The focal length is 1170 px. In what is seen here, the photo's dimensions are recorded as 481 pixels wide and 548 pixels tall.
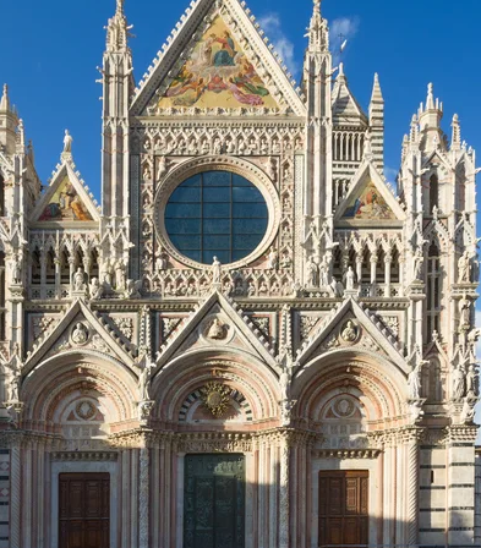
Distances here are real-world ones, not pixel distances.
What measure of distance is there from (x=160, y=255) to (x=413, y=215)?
7876 mm

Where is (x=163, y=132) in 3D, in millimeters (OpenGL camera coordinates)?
(-2455, 4503, -37023)

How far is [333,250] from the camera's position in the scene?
35871 mm

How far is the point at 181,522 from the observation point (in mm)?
35270

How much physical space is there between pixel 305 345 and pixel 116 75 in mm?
10597

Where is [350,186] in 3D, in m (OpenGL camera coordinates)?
(3.46, 2.75, -36.68)

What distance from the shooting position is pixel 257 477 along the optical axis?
35130 millimetres

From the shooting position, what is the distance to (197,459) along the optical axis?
35.7 m

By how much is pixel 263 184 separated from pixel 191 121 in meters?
3.05

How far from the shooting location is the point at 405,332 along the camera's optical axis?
116ft

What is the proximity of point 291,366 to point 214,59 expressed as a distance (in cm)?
1039

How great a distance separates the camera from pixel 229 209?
3700cm

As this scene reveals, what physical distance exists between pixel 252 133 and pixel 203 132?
1.56 meters

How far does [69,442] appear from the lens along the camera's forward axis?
117 ft

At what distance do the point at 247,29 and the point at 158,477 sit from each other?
1447cm

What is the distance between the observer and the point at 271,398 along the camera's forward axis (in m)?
34.9

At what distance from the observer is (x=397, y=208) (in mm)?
36384

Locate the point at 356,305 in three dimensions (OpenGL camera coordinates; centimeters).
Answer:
(347, -93, -3495)
